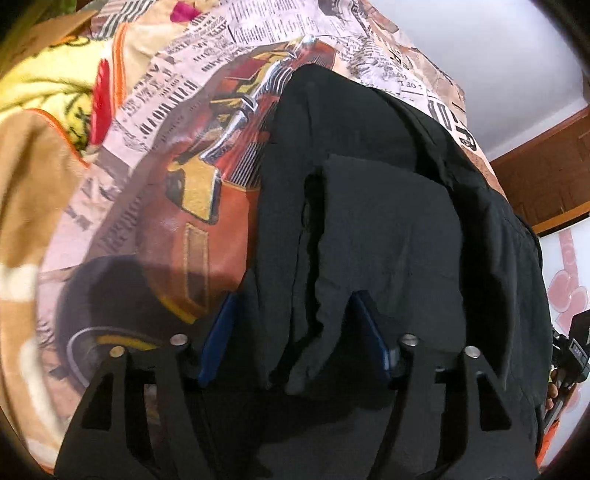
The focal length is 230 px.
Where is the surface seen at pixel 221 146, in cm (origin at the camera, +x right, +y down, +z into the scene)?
(-5.5, -6.8, 15.2)

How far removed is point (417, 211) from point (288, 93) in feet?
0.403

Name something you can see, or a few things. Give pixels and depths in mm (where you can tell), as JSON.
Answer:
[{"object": "yellow blanket", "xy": [44, 85]}, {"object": "newspaper-print bedspread", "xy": [177, 110], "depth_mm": 142}, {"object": "large black garment", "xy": [387, 229], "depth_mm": 120}]

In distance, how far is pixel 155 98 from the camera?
0.447 feet

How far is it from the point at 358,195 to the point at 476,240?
10.1 centimetres

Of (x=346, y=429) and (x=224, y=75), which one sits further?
(x=224, y=75)

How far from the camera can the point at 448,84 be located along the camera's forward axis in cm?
43.5

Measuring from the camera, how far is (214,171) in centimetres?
14.4

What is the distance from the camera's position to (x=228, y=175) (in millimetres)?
148

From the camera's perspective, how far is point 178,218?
0.121 meters

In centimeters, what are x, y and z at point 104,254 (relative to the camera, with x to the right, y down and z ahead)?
(-10.6, 0.9, 9.2)

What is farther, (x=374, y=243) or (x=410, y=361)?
(x=374, y=243)

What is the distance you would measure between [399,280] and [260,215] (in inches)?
3.35

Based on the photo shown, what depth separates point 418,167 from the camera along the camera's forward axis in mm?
154

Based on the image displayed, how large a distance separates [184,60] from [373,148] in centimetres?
19.4

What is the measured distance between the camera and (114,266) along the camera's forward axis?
0.305 ft

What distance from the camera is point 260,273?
11.0 cm
